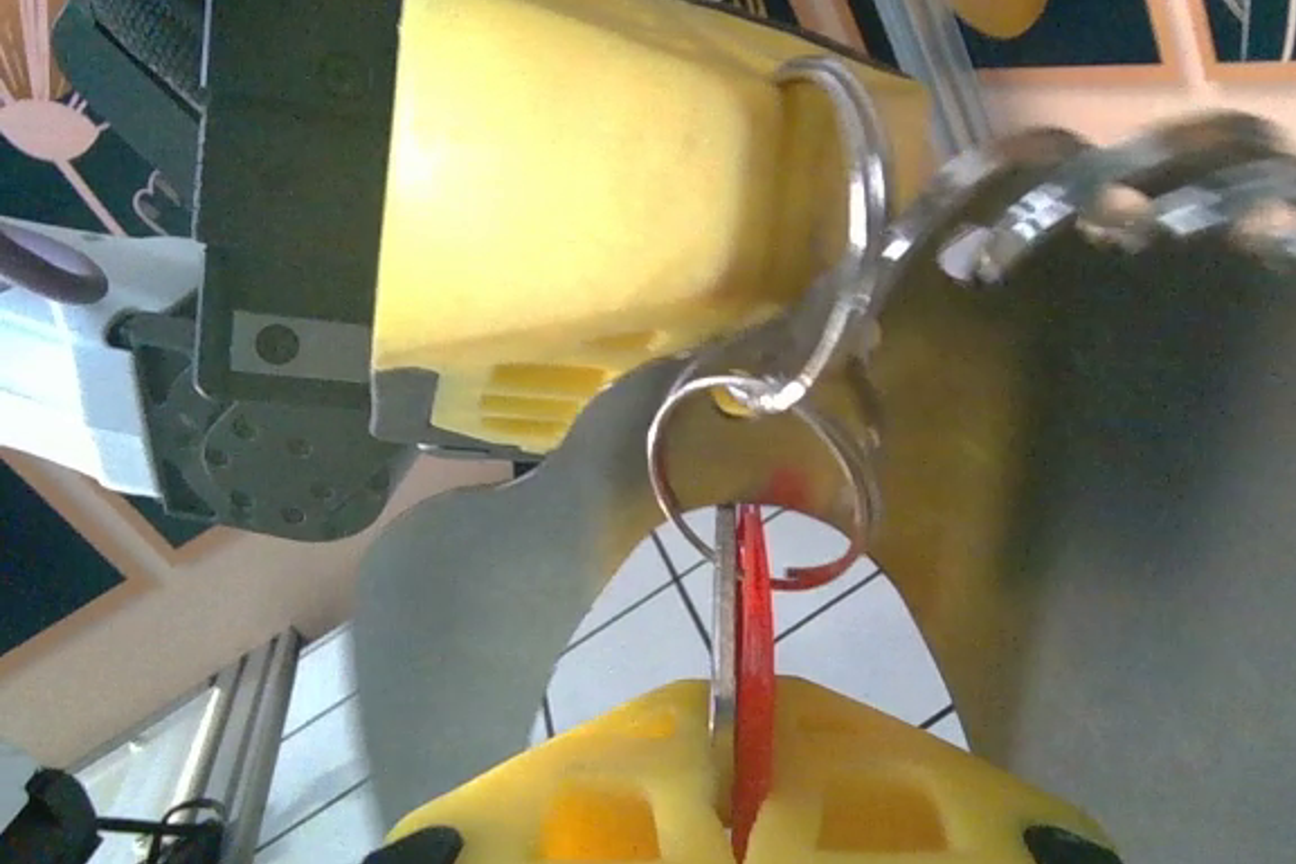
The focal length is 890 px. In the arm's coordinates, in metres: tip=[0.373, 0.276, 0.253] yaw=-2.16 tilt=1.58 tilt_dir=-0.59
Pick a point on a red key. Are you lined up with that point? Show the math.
Red key: pixel (750, 622)
Going straight down, the gripper lands at: (739, 733)
Offset right in the picture ≈ 0.011 m
Offset up in the picture ≈ -0.013 m (measured parallel to the ground, though from here the point appears above the landing spot)
Picture right, in the arm's axes = (cos(yaw), sin(yaw)) = (cos(-2.16), sin(-2.16)) = (-0.556, -0.831)
Picture up, in the arm's axes = (-sin(yaw), cos(yaw)) = (0.831, -0.556)
Move = offset right · picture right + offset up · picture up = 0.011 · (-0.556, -0.831) + (-0.013) · (0.831, -0.556) = (-0.017, -0.002) m
Target = tip + move = (0.373, 0.276) + (-0.017, -0.002) = (0.356, 0.274) m
Distance to move = √((-0.017)² + (-0.002)²) = 0.017 m
Lined up (within 0.02 m)? 0.017 < 0.02, so yes
